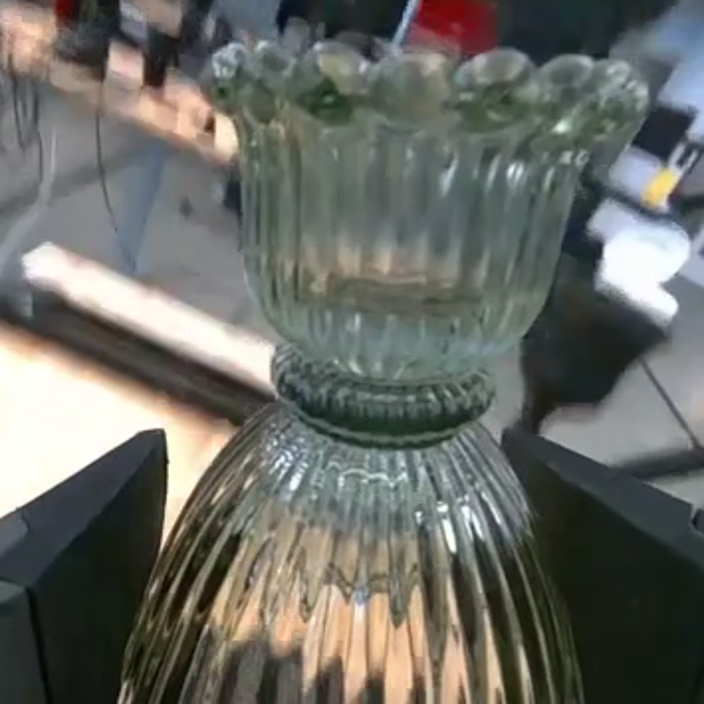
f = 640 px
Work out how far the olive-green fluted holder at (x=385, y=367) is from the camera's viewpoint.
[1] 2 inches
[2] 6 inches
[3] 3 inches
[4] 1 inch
3
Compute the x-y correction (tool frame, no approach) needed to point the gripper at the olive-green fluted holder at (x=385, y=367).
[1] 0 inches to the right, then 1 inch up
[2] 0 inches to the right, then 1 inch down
1
